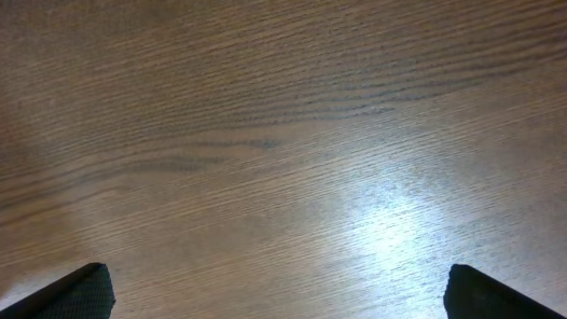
Prompt: In this photo, does the spot at [171, 144] lie less than 0.1 metres from the point the shot was taken from? Write 1 for yes and 0 for no.
Response: 0

Prompt: How far into the scene is the spot at [199, 8], counting from the camera?
Response: 0.190 metres.

Prompt: Estimate the camera's range to the spot at [73, 194].
Response: 0.217 metres.

Prompt: Where along the depth axis is the spot at [503, 63], counting from the camera?
Response: 0.223 metres.

